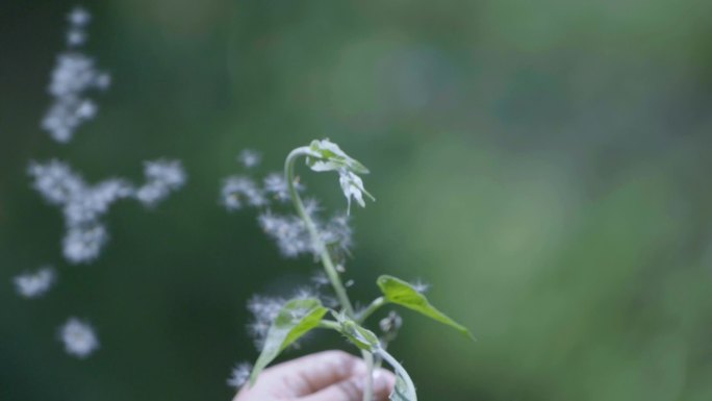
**Question:** What is the depth value of the green leaf at column 414, row 301? (in inches) A rough figure will do.
**Answer:** I'd estimate 24 in.

**Question:** How long is it, the green leaf at column 414, row 301? (in inches) A rough figure will do.
**Answer:** Maybe 2 in.

**Question:** From the camera's point of view, is the white fluff cluster at column 97, row 200 or the green stem at column 313, row 229 farther away?
**Answer:** Probably the white fluff cluster.

